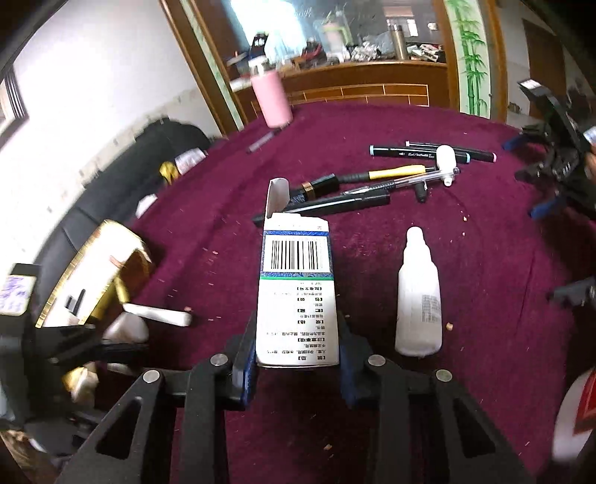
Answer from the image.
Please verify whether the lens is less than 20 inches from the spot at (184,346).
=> Yep
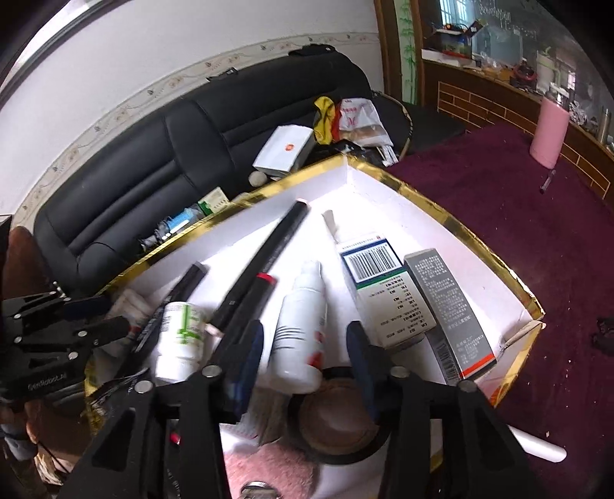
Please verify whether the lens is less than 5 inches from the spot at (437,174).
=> Nope
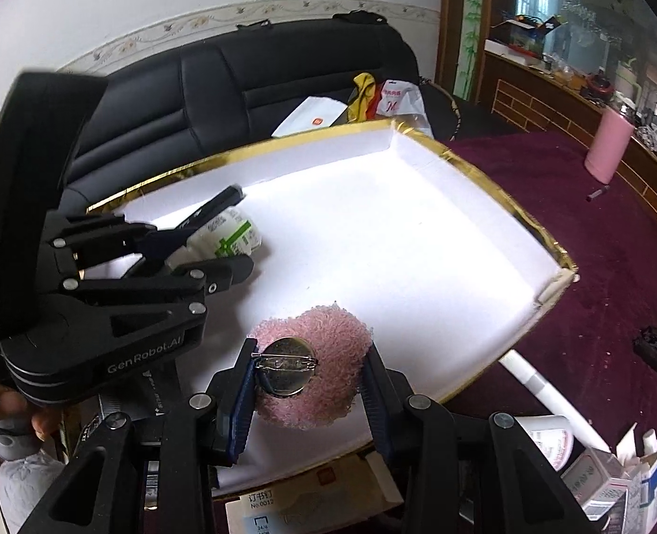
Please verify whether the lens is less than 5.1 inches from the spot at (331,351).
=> Yep
